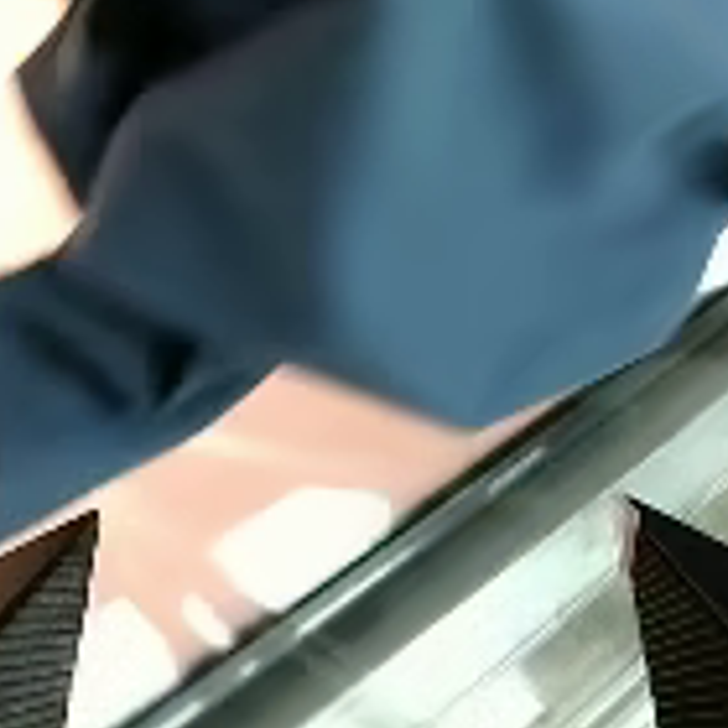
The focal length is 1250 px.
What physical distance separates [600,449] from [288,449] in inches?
5.80

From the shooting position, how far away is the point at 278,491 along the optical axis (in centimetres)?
40.3

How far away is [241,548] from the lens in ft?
1.315

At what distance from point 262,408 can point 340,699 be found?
106mm

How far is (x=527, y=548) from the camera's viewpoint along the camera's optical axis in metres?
0.458

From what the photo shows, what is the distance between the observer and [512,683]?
47.5cm

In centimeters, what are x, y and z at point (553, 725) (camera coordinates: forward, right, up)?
(49.6, 7.5, -14.4)

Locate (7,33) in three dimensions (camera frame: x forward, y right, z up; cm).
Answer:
(30.7, -8.8, 8.1)

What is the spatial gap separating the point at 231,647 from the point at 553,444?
153mm

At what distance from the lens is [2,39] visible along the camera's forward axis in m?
0.306

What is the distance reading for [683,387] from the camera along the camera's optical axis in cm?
51.6

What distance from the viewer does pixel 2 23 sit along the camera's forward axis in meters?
0.305

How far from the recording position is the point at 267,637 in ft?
1.379

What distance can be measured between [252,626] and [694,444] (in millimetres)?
203

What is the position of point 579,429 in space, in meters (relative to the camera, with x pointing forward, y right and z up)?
(0.495, 0.085, -0.026)

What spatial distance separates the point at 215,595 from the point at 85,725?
0.056 m

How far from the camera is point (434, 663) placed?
0.441 meters

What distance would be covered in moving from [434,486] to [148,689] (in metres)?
0.124
